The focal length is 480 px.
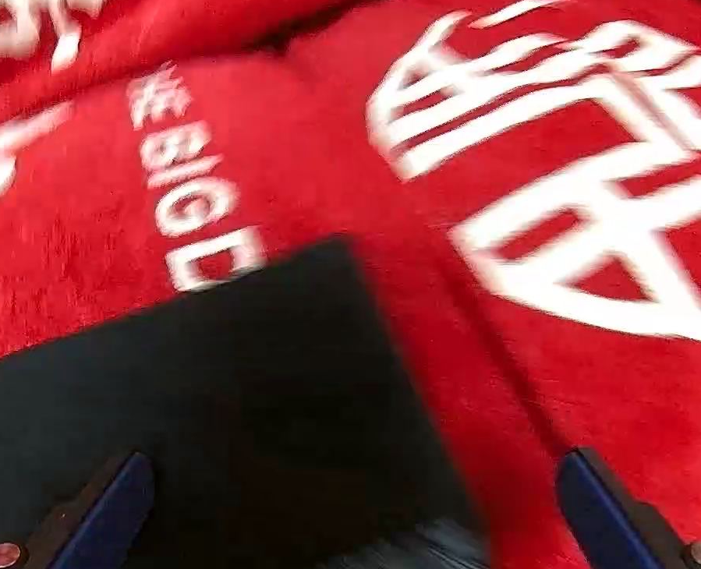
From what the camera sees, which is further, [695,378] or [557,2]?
[557,2]

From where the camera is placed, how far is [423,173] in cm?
24.5

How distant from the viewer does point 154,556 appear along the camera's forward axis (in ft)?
0.36

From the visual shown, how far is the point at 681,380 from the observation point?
16.5 centimetres

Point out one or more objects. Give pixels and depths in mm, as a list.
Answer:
- pants [210,408]: 130 mm
- red cover [639,408]: 164 mm

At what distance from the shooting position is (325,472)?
122 mm

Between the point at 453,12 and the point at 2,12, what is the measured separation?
36.8 centimetres

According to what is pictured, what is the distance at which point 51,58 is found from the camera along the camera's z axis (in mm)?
323

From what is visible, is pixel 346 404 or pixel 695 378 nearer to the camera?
pixel 346 404

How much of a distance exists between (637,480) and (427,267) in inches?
5.00

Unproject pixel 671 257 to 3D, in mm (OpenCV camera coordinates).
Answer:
(151, -15, 191)

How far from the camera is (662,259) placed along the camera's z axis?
0.19m

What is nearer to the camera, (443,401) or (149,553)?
(149,553)

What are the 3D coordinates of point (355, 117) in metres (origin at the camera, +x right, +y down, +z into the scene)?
(0.003, -0.100, 0.275)

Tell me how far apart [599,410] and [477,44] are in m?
0.25

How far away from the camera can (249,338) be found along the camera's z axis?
14.1 cm

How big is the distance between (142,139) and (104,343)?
16.8cm

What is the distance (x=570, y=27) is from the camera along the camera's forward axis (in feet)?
0.96
